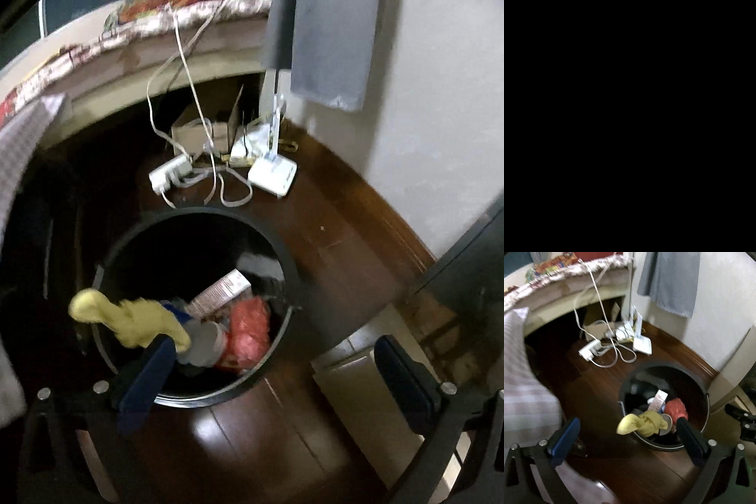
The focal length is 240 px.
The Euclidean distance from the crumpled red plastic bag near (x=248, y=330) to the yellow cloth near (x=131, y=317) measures 5.9 in.
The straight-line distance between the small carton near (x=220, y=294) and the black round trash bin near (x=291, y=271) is 6.1 in.
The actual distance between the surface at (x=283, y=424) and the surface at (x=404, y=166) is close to 23.2 in.
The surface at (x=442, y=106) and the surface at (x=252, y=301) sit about 19.0 in from each other.
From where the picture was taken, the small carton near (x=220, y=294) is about 14.3 in away.
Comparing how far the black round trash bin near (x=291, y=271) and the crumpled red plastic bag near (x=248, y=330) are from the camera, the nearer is the black round trash bin.
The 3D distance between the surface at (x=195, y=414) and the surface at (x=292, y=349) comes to 9.2 in.
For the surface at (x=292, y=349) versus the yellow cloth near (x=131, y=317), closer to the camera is the yellow cloth near (x=131, y=317).
